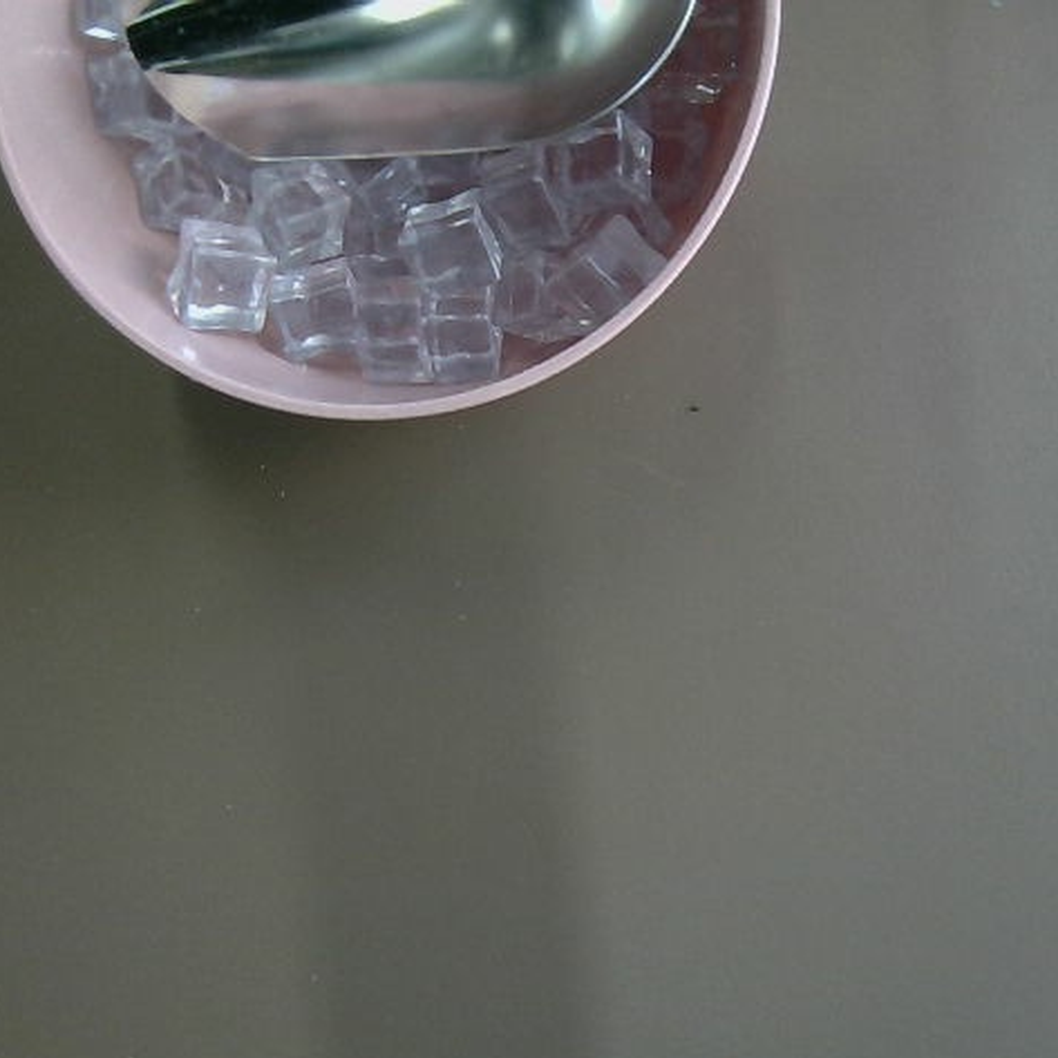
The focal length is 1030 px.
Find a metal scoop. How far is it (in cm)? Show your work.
Location: (428, 59)
Endpoints: (150, 80), (645, 80)
Apparent size = 645 - 150 = 495 px
Real size ≈ 13.0 cm
Depth = focal length * real size / apparent size = 1030 * 13.0 / 495 = 27.1 cm
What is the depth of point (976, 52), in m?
0.339
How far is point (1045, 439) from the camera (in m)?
0.339
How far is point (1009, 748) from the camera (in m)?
0.341
